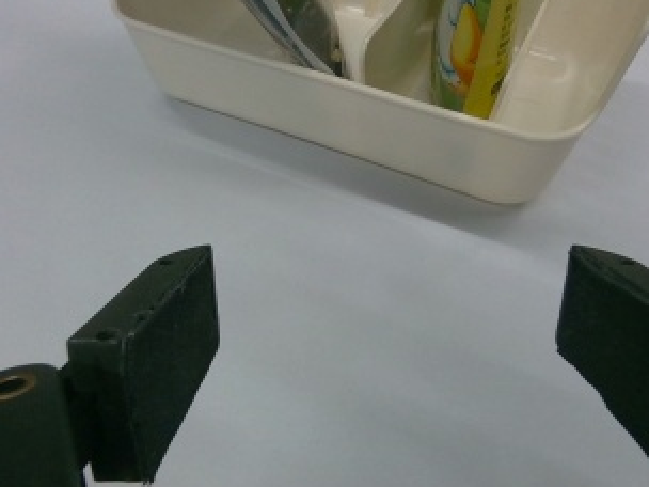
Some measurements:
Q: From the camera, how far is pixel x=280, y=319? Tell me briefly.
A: That's 179 mm.
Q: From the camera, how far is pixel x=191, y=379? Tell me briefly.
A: That's 86 mm.
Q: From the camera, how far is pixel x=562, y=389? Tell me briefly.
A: That's 157 mm.
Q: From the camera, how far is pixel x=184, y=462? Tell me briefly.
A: That's 151 mm.
